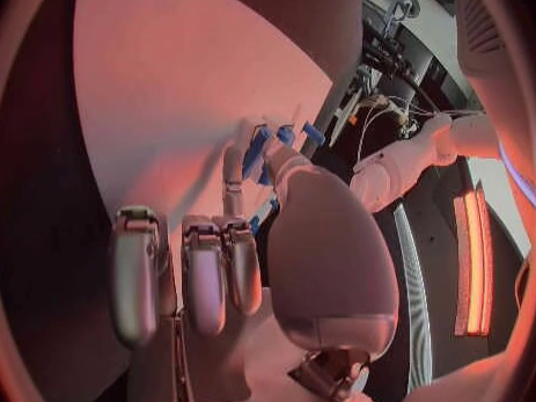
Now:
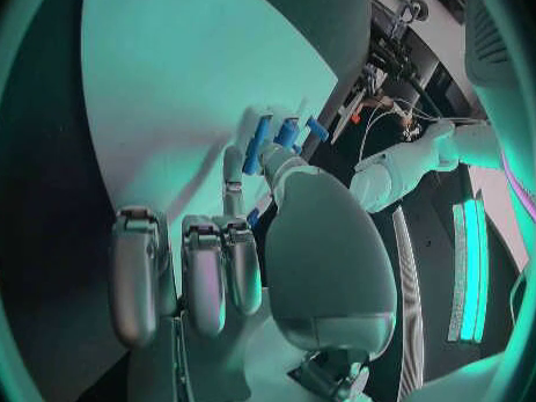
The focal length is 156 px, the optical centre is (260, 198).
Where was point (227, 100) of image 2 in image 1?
[221, 113]
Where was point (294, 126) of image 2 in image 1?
[290, 133]
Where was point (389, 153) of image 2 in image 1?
[387, 151]
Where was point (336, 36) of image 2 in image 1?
[328, 40]
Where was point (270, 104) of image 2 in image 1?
[264, 113]
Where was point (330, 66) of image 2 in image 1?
[324, 70]
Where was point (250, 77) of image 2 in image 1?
[243, 88]
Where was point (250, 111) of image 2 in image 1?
[244, 121]
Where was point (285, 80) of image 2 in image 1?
[278, 88]
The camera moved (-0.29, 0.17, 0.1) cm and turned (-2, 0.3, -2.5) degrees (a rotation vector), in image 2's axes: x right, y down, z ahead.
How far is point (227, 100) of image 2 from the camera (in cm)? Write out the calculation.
In image 1: (221, 113)
Lens distortion: too large to triangulate
Estimated depth: about 9.8 cm
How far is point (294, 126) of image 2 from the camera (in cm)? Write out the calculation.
In image 1: (290, 133)
Lens distortion: too large to triangulate
Estimated depth: about 15.8 cm
